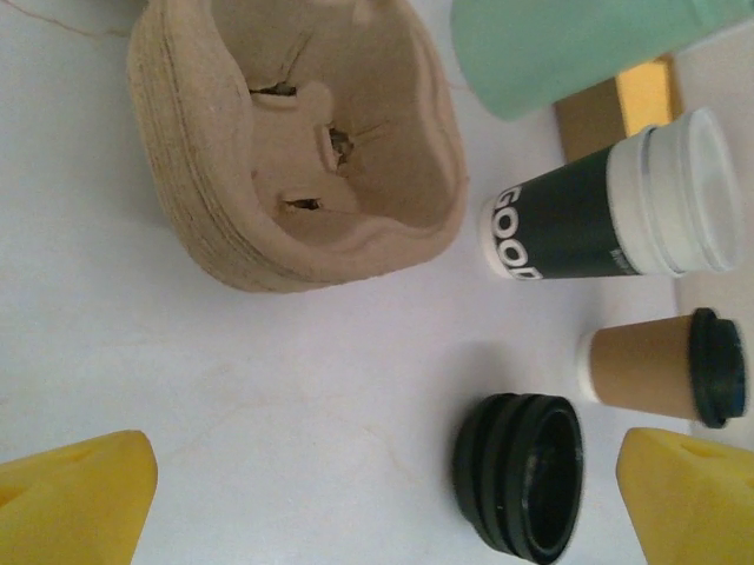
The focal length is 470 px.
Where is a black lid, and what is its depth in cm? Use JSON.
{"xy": [715, 352], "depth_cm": 31.8}
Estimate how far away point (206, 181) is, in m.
0.117
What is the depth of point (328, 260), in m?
0.131
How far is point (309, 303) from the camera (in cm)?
21.9
